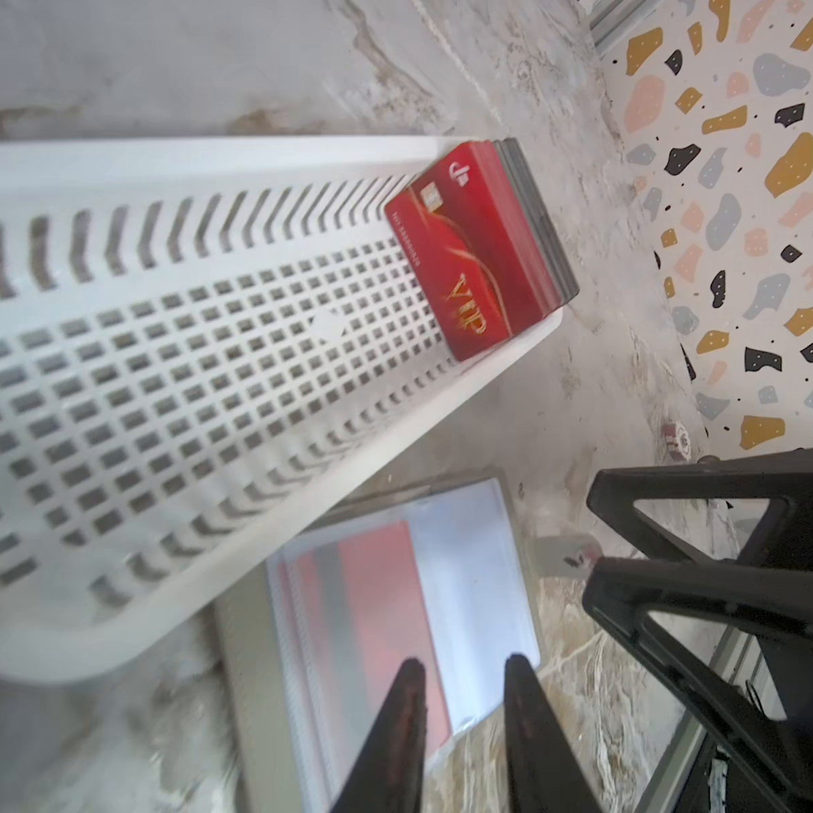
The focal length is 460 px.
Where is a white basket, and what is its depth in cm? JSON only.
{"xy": [136, 348], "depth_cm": 14.4}
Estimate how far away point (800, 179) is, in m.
0.526
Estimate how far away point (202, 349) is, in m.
0.158
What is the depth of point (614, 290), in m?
0.447
